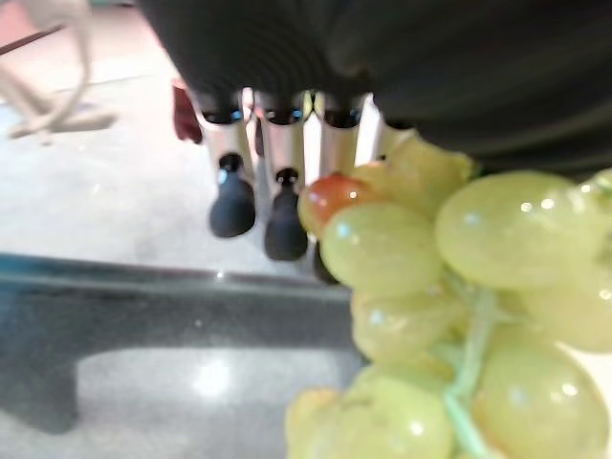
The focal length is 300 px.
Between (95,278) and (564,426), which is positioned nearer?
(564,426)

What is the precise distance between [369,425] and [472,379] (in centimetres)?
2.7

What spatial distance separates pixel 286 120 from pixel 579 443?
0.368 ft

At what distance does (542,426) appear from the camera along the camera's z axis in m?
0.061

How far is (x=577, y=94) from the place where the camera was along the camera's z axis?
0.043m

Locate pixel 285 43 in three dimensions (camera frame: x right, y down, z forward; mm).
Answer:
(-6, -42, 62)

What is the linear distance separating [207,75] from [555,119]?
0.074 m

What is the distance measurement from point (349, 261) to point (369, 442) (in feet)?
0.133

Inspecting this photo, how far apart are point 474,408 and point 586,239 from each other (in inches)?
1.71

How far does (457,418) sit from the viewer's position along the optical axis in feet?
0.233

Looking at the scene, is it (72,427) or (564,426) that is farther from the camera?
(72,427)

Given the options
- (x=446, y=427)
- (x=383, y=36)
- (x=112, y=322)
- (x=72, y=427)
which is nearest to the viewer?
(x=383, y=36)

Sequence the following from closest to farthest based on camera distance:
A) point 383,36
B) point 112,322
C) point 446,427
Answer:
point 383,36 < point 446,427 < point 112,322

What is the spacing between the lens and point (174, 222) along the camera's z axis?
281 mm

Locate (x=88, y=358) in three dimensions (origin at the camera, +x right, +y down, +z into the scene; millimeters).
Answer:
(-141, 69, 187)

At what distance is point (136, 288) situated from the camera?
0.218 metres

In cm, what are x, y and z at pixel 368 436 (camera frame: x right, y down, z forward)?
(1.2, 4.3, 6.8)

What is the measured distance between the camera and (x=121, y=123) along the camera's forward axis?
1.224 ft

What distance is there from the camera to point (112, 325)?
20.3 cm

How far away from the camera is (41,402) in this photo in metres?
0.167

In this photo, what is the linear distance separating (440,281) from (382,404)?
3.3cm

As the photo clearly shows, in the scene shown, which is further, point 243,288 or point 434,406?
point 243,288

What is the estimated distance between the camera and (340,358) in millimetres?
217
